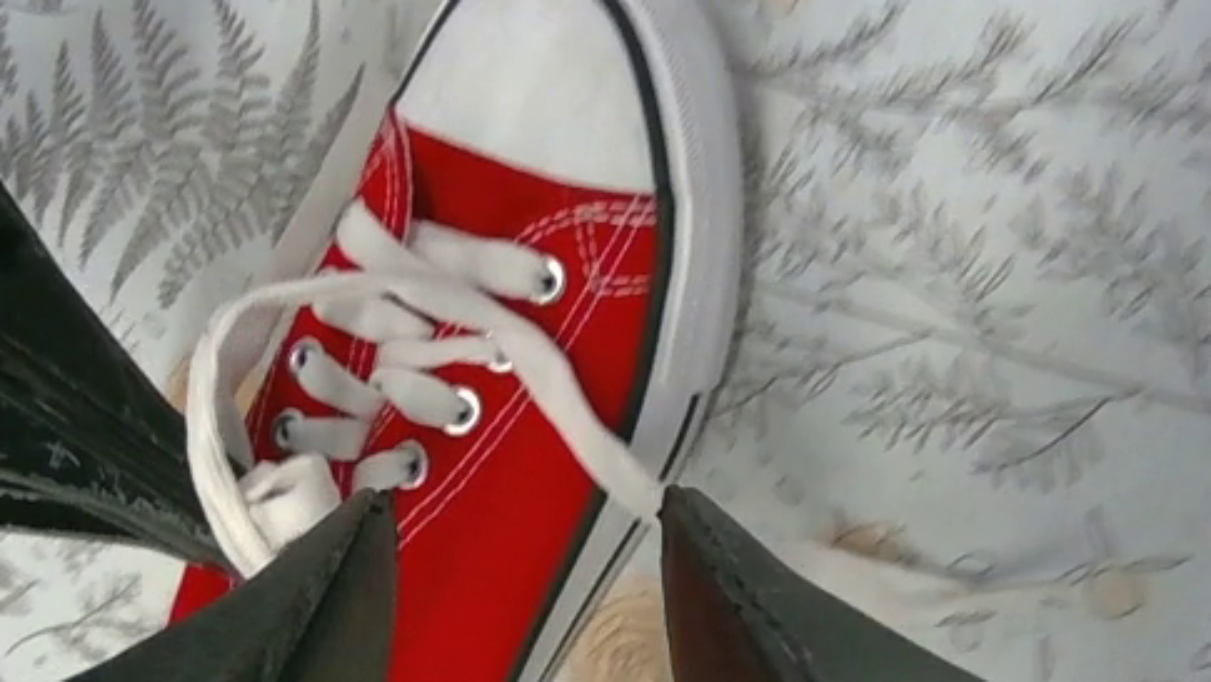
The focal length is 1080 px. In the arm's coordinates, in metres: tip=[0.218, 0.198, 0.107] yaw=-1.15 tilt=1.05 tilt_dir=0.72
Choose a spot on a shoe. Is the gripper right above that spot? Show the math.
Shoe: at (488, 355)
Where the gripper would land: (745, 504)
Error right in the image ~ -0.037 m
Error up in the image ~ 0.030 m
Image right, in the arm's axes = (cos(yaw), sin(yaw)) = (cos(-1.15), sin(-1.15)) = (0.408, -0.913)
Image up, in the arm's axes = (-sin(yaw), cos(yaw)) = (0.913, 0.408)
Move = error right * image right + error up * image up = -0.037 * (0.408, -0.913) + 0.030 * (0.913, 0.408) = (0.012, 0.046) m
New position = tip + move = (0.218, 0.198) + (0.012, 0.046) = (0.230, 0.244) m
Distance to move = sqrt(0.012**2 + 0.046**2) = 0.048 m
Lined up (within 0.02 m)? 0.048 >= 0.02, so no
